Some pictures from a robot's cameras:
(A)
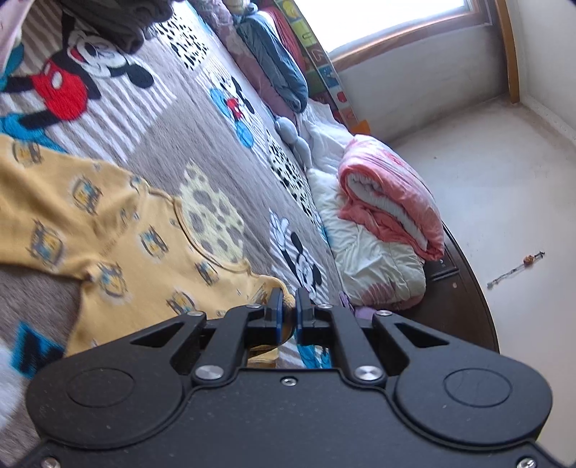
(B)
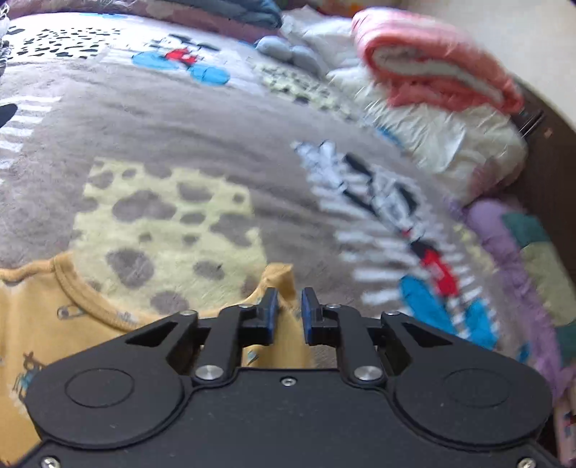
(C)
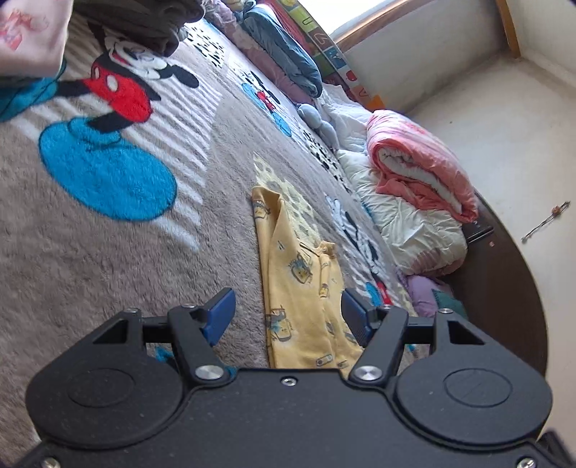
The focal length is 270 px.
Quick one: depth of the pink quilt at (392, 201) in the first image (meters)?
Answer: Depth: 1.004m.
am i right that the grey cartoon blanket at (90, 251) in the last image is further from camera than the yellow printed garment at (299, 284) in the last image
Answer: no
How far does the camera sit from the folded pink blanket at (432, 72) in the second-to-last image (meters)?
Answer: About 0.599m.
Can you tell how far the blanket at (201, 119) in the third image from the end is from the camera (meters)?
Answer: Roughly 0.445m.
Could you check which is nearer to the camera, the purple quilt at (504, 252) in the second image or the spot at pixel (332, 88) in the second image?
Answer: Should be the purple quilt at (504, 252) in the second image.
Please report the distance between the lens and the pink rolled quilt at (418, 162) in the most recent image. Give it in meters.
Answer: It's about 0.954m away.
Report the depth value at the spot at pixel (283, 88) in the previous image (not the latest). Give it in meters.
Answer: Looks like 0.508m.
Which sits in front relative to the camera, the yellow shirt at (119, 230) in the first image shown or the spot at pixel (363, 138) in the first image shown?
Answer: The yellow shirt at (119, 230) in the first image shown sits closer.
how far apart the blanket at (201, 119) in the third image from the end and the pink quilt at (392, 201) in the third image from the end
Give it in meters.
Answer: approx 0.802m
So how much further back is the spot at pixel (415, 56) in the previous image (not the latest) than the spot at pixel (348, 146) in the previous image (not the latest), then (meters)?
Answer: Looks like 0.150m.
